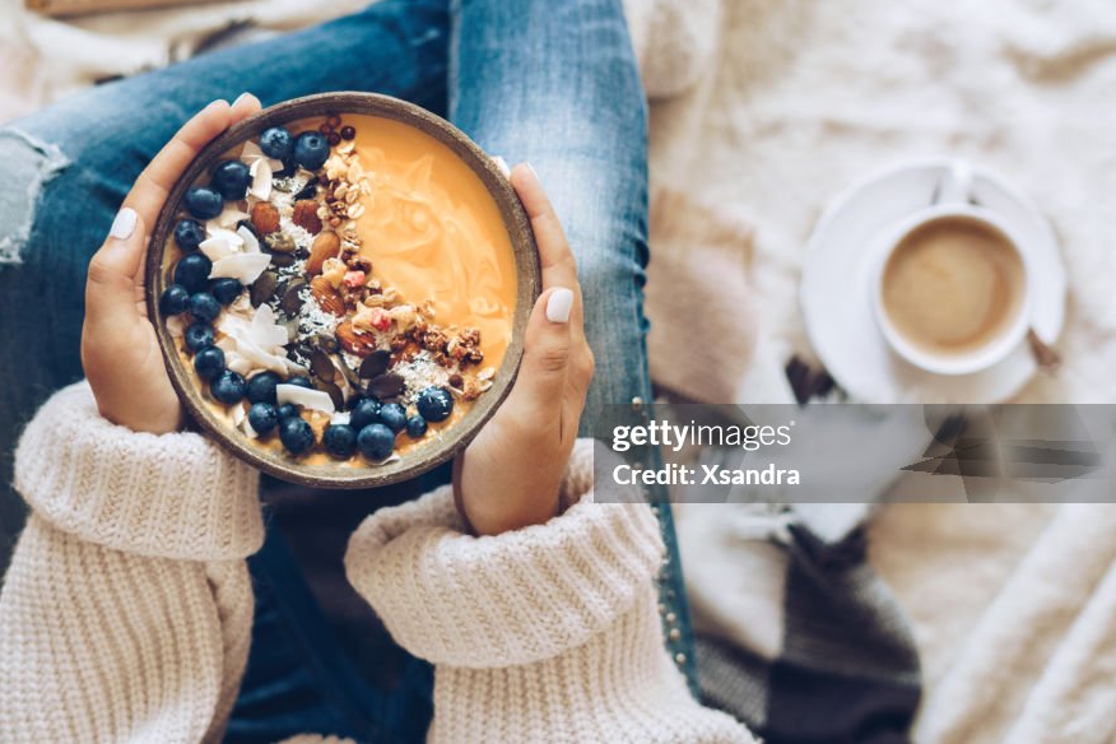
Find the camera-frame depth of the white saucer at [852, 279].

69.4 cm

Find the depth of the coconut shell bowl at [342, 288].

49.5 cm

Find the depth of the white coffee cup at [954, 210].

66.7 cm

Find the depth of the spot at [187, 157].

49.7 cm

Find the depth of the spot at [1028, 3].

72.4 cm

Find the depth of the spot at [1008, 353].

67.2 cm

